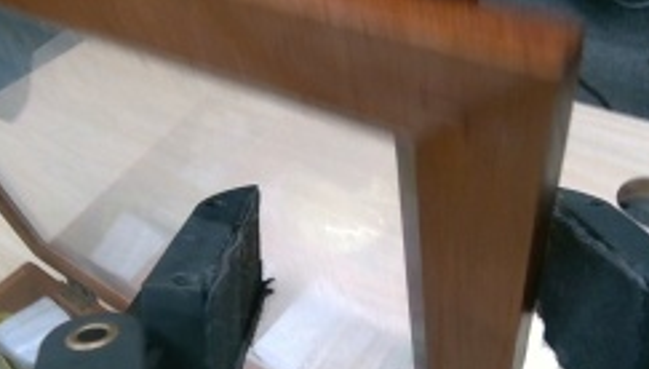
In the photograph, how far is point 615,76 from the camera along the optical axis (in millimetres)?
1466

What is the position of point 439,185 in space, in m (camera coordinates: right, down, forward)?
(0.014, 0.000, 0.072)

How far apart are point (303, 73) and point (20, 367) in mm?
264

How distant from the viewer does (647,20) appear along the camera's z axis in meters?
1.645

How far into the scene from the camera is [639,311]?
0.220ft

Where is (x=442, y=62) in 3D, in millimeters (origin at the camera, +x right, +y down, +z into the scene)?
(12, -12, 58)

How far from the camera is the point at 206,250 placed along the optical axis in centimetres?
7.5

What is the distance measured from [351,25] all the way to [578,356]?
0.056 m

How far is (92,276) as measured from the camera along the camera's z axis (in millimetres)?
287

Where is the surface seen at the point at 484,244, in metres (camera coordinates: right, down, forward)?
(0.021, 0.008, 0.075)

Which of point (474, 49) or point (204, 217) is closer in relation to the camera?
point (474, 49)

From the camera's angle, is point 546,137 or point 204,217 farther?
point 204,217

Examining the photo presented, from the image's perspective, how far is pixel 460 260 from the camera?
0.080 metres

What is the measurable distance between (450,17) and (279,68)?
2.5cm

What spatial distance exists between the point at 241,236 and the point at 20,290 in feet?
0.895

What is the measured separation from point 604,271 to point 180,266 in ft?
0.176

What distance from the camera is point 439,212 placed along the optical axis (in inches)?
2.98

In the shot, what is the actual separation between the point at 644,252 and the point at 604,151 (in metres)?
0.367

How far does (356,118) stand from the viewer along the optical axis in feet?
0.241

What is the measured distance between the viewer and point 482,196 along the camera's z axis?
6.9 cm
